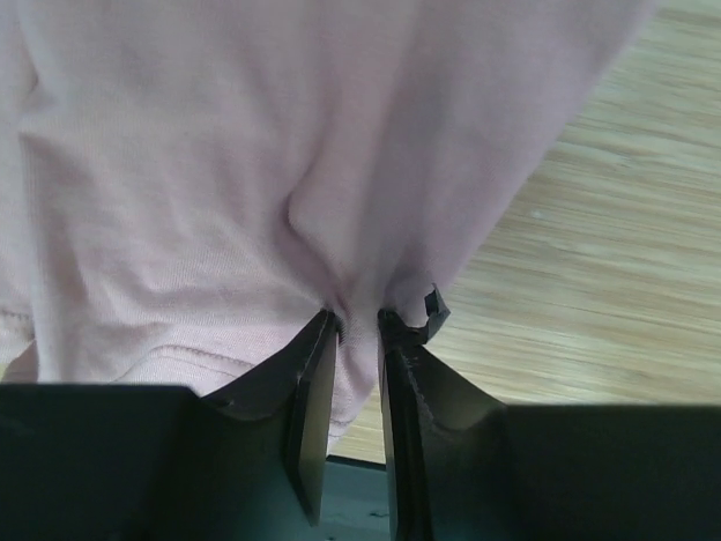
### So how far away from us is point column 384, row 142 in this picture?
11.0 cm

### What depth would a depth sensor at the camera report for point column 180, row 113?
11.1 cm

### i need the depth for point column 184, row 349
15.7 cm

### is point column 453, row 27 nearer to camera compared to point column 117, row 138
yep

### Tell me how far into the scene point column 307, row 214 sits, measured from the camera.
12.3 cm

### Depth of point column 436, row 469 from the viewer?
5.2 cm

### Kindly provide the distance between point column 384, row 142 and point column 184, row 349.
10.0 cm

### Estimate the distance that separates point column 117, row 138 and point column 436, row 469.
11.2 cm

